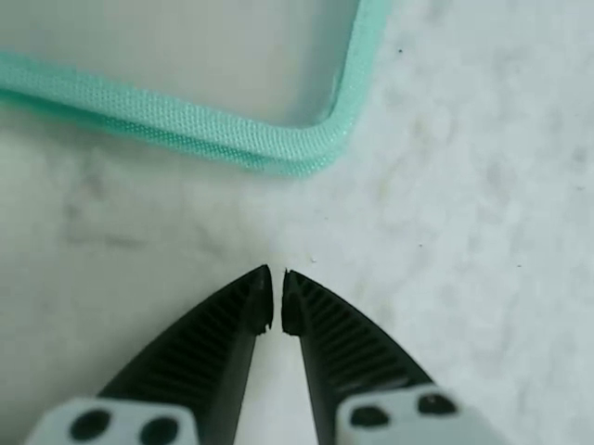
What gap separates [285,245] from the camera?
0.166 m

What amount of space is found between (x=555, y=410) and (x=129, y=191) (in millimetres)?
209

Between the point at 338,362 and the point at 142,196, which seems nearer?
the point at 338,362

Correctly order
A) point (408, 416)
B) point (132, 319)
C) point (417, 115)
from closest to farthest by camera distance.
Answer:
point (408, 416)
point (132, 319)
point (417, 115)

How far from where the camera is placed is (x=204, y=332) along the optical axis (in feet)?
0.343

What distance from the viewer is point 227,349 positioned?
3.92 inches

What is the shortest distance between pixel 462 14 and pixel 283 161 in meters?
0.113

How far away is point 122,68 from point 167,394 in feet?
0.404

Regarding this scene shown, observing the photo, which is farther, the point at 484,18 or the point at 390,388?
the point at 484,18

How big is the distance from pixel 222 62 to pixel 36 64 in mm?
64

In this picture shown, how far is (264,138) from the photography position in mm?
153

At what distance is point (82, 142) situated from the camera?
6.07 inches

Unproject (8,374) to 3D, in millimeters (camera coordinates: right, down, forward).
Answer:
(-102, 52, 143)

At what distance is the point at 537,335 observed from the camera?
0.191m

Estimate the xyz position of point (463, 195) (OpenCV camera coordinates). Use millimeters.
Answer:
(71, -12, 188)

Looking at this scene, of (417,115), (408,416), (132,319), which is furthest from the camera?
(417,115)

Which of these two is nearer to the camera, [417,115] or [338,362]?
[338,362]

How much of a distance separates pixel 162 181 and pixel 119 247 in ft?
0.094

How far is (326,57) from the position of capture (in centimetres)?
16.9

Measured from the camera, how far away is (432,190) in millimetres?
184

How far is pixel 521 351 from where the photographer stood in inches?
7.42

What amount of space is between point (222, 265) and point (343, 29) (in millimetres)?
107

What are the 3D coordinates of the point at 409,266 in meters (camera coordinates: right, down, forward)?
(0.044, 0.019, 0.178)
